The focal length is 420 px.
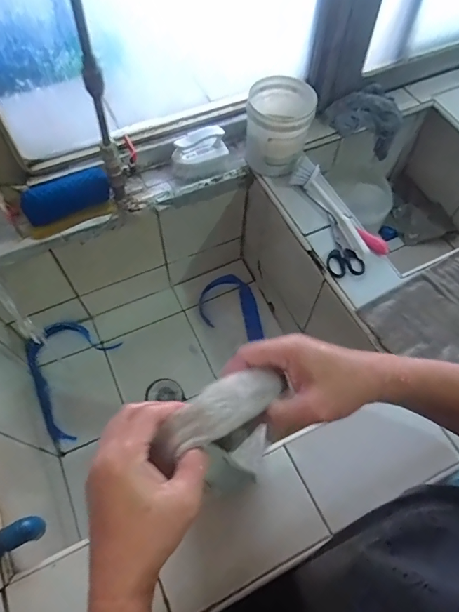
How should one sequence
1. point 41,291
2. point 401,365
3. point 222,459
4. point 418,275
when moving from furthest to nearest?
point 41,291
point 418,275
point 222,459
point 401,365

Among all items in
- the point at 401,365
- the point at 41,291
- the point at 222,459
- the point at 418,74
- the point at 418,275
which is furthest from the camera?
the point at 418,74

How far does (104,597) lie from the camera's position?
0.292m

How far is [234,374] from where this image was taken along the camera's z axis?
1.270ft

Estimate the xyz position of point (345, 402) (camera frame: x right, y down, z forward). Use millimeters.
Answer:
(103, 85, 369)

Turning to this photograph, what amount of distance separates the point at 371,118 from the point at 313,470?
662 mm

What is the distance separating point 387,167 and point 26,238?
2.658 ft

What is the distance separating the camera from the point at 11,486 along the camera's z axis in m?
0.579

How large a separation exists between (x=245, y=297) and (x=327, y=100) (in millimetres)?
442

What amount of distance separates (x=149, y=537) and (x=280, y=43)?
84.0 centimetres

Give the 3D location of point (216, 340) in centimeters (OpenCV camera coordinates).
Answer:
(-2.9, 7.8, 94.3)

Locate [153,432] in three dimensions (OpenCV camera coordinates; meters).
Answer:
(-0.063, 0.104, 0.344)

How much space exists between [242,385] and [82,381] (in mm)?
624

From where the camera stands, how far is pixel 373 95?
0.818 metres

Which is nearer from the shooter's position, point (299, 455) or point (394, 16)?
point (299, 455)

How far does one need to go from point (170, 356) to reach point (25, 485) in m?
0.386

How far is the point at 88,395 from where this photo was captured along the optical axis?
890 mm

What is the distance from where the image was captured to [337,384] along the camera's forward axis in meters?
0.370

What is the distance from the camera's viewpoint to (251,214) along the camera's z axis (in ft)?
2.795

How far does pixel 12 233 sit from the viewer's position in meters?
0.681

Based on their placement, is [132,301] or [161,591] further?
[132,301]

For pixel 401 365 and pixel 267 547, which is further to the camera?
pixel 267 547

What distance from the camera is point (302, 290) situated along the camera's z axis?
2.643 ft
